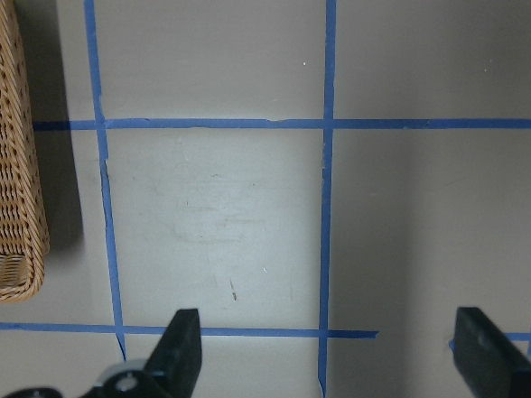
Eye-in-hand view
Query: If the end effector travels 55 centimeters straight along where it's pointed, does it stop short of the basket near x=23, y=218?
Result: no
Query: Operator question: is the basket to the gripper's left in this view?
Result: yes
